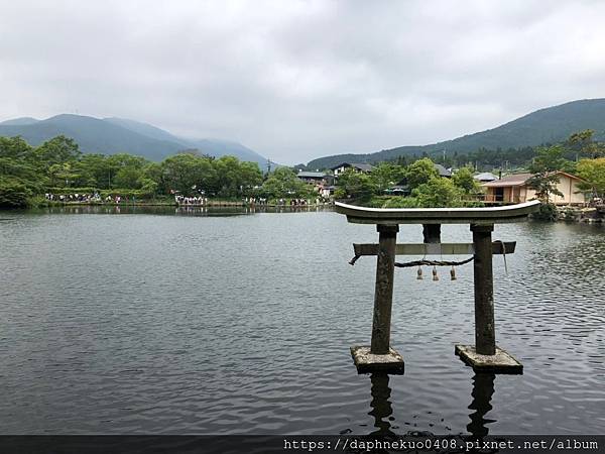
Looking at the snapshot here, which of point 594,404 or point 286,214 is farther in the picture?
point 286,214

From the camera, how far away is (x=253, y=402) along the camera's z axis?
773cm

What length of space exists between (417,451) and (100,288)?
43.9 feet

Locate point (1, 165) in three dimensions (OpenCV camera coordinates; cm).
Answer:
(-4838, -981, 7244)

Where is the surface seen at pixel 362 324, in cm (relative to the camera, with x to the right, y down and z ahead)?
(162, 263, 1216)

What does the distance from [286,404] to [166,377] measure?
2595 mm

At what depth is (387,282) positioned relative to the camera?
29.1 feet

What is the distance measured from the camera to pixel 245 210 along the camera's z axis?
258 ft

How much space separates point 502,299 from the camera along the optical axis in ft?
49.8

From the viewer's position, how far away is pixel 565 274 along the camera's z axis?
64.2 ft

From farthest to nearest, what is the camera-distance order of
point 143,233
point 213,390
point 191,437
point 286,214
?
point 286,214 > point 143,233 > point 213,390 > point 191,437

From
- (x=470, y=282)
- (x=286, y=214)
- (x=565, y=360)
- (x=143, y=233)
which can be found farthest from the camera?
(x=286, y=214)

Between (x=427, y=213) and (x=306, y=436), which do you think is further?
(x=427, y=213)

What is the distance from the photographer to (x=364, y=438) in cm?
661

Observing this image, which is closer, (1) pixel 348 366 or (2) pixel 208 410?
(2) pixel 208 410

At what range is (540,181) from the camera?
56500 mm

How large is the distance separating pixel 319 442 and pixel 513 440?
2855mm

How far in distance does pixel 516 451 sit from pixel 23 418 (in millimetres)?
7466

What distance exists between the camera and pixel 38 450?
6.26 meters

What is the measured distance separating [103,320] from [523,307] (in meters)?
12.5

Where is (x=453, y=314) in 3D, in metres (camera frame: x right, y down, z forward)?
(4.44, 2.57, 13.27)

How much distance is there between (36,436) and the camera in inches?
261

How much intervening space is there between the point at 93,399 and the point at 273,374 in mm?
3251
